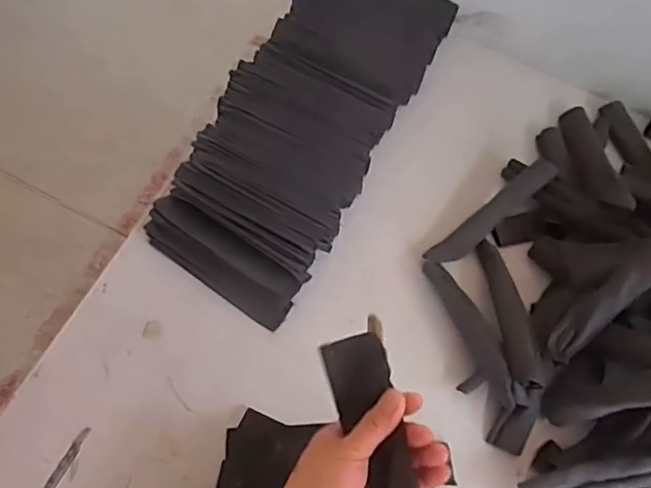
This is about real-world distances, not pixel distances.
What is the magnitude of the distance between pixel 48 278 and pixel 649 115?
1.93 m

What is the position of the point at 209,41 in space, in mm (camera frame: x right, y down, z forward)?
(-482, -838, 2520)

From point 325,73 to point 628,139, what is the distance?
401 millimetres

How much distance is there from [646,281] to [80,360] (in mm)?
603

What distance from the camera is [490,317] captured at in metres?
0.68

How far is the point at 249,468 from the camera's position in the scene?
0.58m

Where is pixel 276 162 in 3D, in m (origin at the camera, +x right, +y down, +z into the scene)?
(-0.061, -0.100, 0.747)

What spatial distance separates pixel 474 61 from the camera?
2.769 feet

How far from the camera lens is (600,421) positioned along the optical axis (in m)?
0.65

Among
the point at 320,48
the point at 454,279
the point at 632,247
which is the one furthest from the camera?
the point at 320,48

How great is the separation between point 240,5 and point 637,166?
6.950ft

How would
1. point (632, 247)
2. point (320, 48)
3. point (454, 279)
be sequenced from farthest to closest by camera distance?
point (320, 48) → point (454, 279) → point (632, 247)

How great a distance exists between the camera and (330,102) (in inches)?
30.51

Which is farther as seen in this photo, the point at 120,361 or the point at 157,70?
the point at 157,70

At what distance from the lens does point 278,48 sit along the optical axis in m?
0.81

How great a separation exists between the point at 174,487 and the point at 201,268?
0.24 meters

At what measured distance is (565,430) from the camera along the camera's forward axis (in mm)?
660

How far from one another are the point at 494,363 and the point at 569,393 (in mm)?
89

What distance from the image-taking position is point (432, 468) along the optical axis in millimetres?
437

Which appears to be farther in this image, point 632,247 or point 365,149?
point 365,149

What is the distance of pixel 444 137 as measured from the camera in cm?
81.0

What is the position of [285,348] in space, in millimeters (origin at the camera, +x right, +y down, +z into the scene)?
(-47, 120, 696)

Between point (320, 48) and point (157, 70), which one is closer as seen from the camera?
point (320, 48)
